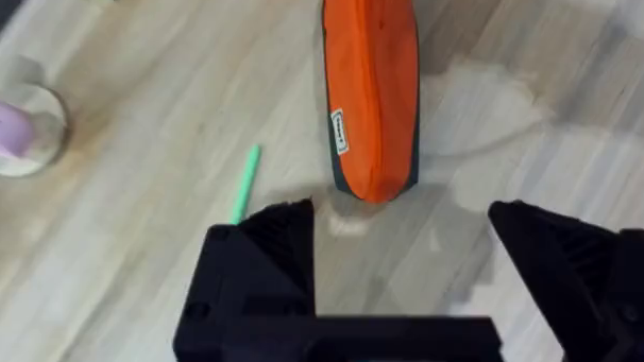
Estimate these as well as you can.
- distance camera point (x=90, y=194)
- 39.1 cm
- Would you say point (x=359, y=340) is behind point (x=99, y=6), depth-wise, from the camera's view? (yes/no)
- No
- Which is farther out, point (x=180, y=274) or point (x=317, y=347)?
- Point (x=180, y=274)
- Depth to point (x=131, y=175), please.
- 39.1 cm
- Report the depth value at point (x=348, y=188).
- 35.4 cm
